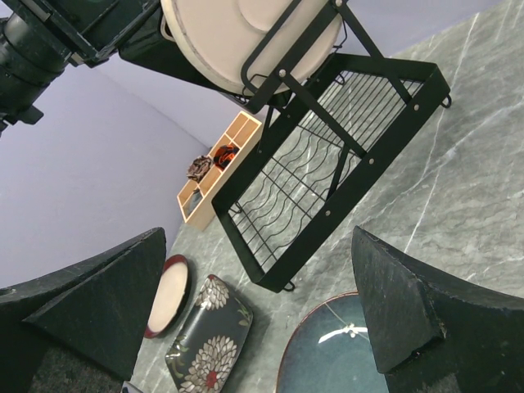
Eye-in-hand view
The glazed round teal plate located at [328, 355] — depth in cm? Leave out the unit.
39.6

Question for the scene: gripper goes 10 centimetres ahead in its facing direction — is the round cream plate located at [215, 33] still beyond it? (Y/N)
Y

In order to align with the round cream plate located at [215, 33], should the arm translate left or right?
left

Where does the glazed round teal plate located at [328, 355] sit laterally compared with the fingertips in cm?
right: 8.0

